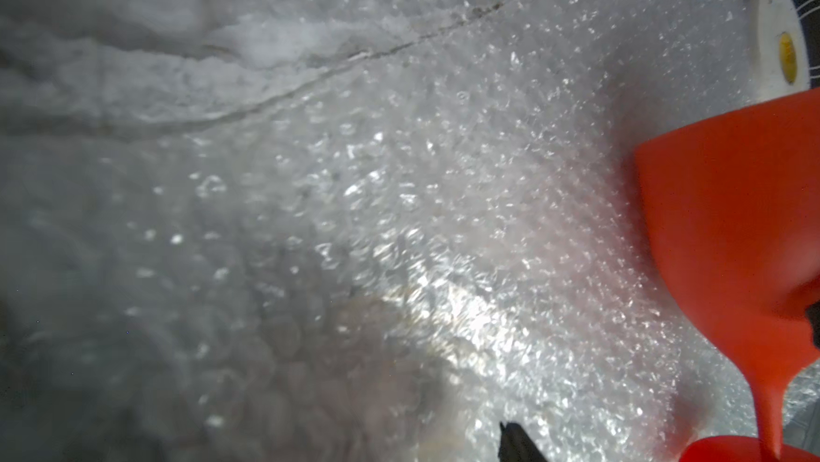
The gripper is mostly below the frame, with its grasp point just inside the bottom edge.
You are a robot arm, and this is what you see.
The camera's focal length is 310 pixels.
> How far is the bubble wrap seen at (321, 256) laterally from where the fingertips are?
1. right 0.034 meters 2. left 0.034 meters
2
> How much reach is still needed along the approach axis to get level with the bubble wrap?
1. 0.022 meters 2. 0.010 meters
1
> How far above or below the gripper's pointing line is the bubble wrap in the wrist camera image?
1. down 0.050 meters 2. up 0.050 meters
2
